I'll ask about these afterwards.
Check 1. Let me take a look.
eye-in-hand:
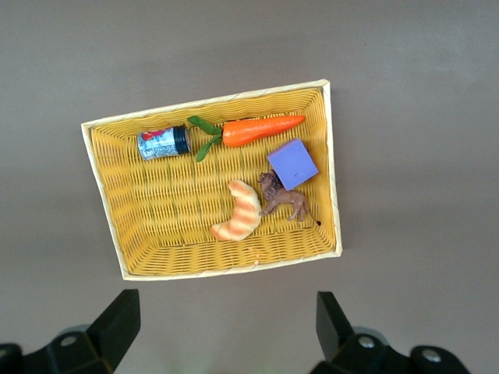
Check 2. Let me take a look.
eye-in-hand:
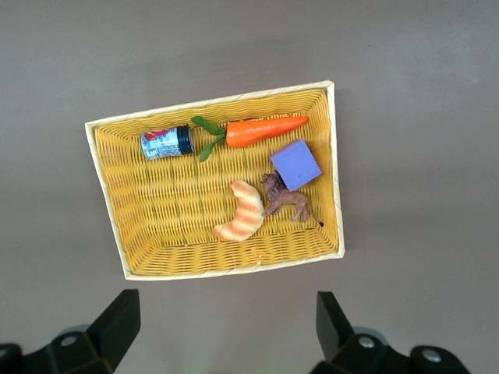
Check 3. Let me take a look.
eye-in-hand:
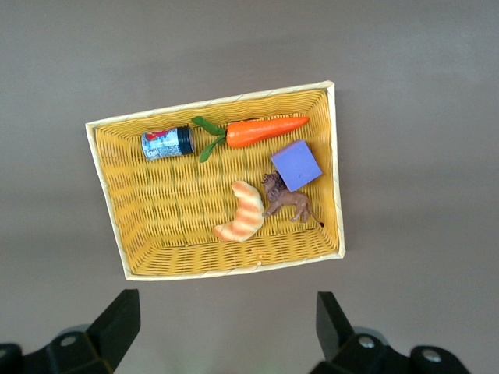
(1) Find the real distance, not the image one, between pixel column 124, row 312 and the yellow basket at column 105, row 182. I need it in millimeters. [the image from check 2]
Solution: About 414 mm, straight-line.
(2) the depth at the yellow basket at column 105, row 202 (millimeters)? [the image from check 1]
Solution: I'd say 504 mm.
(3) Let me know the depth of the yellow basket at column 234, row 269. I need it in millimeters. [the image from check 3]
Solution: Around 523 mm.
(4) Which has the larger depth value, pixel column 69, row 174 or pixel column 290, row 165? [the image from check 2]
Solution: Probably pixel column 69, row 174.
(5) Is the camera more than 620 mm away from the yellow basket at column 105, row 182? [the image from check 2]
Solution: Nope.
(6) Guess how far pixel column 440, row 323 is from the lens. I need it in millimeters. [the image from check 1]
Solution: About 600 mm.
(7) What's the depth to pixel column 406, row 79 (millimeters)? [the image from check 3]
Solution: Around 505 mm.
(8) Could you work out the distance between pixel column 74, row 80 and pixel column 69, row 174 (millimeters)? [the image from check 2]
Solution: 167 mm
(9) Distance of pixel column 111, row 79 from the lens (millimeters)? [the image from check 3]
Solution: The camera is 516 mm from pixel column 111, row 79.
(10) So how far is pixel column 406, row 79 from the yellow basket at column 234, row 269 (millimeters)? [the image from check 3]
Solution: 438 mm
